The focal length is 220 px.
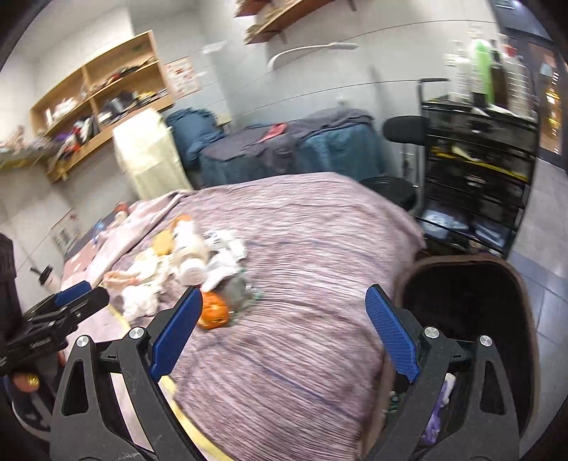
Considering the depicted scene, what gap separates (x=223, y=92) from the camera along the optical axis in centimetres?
249.7

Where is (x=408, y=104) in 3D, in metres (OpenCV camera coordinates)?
(0.617, -0.628, 0.833)

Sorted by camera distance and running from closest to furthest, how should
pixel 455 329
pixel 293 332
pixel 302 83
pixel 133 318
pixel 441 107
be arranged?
pixel 293 332
pixel 133 318
pixel 455 329
pixel 441 107
pixel 302 83

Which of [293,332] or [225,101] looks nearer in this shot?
[293,332]

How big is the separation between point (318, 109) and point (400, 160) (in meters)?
0.703

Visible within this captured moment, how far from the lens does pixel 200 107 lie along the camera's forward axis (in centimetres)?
242.7

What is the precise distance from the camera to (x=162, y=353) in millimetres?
65

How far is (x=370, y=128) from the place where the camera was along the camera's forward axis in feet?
3.129

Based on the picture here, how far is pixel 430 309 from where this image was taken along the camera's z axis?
294 millimetres

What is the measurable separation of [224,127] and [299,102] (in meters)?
1.543

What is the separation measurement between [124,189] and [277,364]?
2327mm

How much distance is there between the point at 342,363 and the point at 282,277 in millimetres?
122

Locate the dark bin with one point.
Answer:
(497, 284)

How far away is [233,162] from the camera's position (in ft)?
3.917

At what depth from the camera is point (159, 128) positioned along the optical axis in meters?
1.356

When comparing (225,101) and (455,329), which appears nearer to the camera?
(455,329)

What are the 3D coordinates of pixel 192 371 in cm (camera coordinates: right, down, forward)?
(-9.1, 14.1, 17.0)

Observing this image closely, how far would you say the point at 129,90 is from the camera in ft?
4.392
